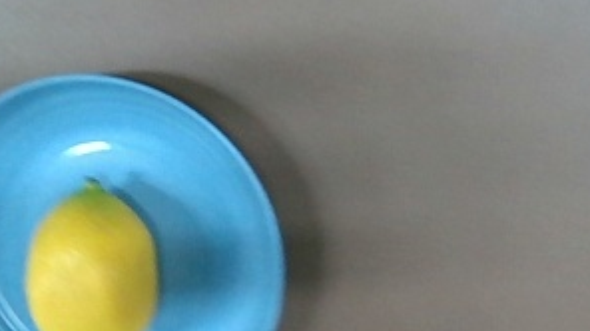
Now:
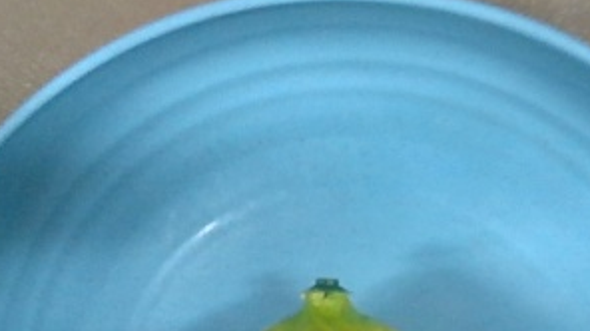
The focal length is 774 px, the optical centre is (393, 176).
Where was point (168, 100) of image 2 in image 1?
[39, 105]
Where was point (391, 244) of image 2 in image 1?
[128, 168]
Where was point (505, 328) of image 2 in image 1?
[172, 204]
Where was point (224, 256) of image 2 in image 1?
[63, 167]
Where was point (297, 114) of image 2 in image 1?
[91, 114]
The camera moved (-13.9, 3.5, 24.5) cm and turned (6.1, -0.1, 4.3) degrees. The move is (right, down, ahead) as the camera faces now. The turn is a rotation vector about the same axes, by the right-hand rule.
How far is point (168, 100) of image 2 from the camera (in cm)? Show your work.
Match in image 1: (39, 105)
Lens distortion: small
With the camera's turn undone = (39, 105) rotated by (-6.1, 0.1, -4.3) degrees = (40, 214)
Shift in x = 40 - 168 = -128 px
Pixels from centre = 40 - 393 = -353 px
Depth = (focal length * move right - pixels from centre * move ahead) / shift = (774 * (-13.9) - (-353) * 24.5) / (-128) = (-10758.6 - (-8648.5)) / (-128) = -2110.1 / (-128) = 16.5 cm
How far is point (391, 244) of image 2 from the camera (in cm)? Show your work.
Match in image 1: (128, 168)
Lens distortion: small
With the camera's turn undone = (128, 168) rotated by (-6.1, 0.1, -4.3) degrees = (131, 271)
Shift in x = 131 - 391 = -260 px
Pixels from centre = 131 - 393 = -262 px
Depth = (focal length * move right - pixels from centre * move ahead) / shift = (774 * (-13.9) - (-262) * 24.5) / (-260) = (-10758.6 - (-6419)) / (-260) = -4339.6 / (-260) = 16.7 cm
